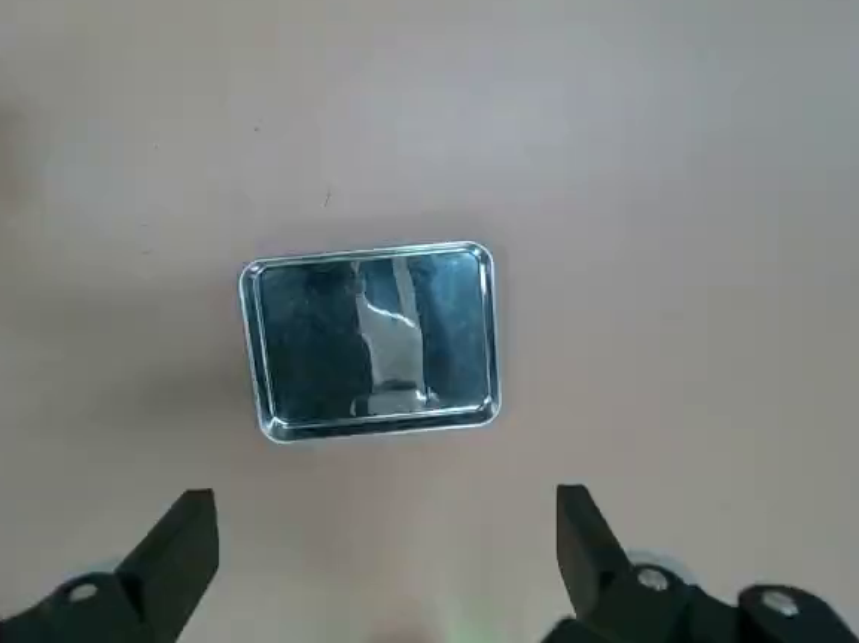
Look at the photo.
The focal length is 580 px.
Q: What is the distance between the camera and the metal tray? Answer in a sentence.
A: The camera is 0.625 metres from the metal tray.
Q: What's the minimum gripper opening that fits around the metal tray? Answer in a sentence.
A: My estimate is 0.265 metres.
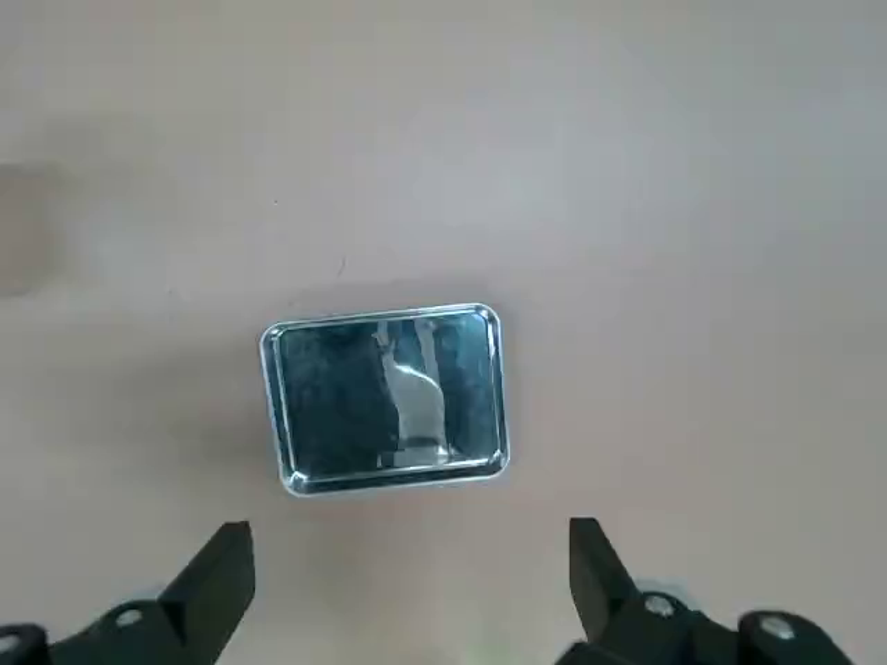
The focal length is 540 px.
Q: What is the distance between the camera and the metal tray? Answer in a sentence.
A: The camera is 0.615 metres from the metal tray.
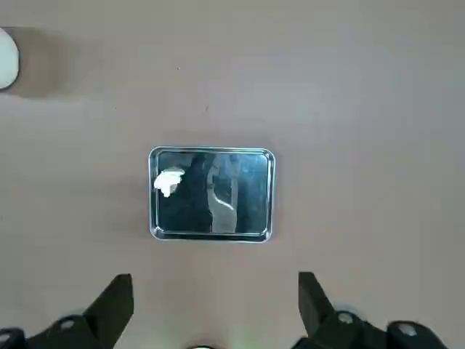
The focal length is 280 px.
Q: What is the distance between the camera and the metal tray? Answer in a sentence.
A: The camera is 0.612 metres from the metal tray.
